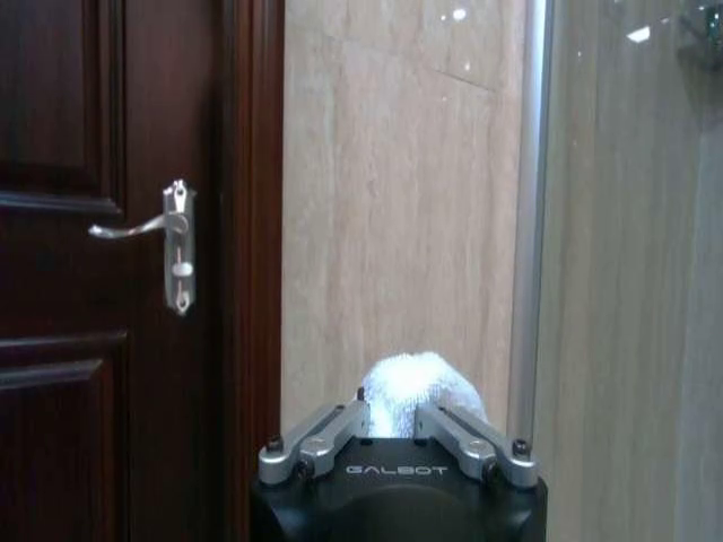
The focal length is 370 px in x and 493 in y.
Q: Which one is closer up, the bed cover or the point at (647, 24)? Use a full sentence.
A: No bed cover in view, so I can't say.
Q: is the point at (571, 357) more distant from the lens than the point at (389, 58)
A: yes
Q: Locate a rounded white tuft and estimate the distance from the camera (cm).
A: (412, 390), 16.6 cm
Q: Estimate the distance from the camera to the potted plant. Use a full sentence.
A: I don't see a potted plant.
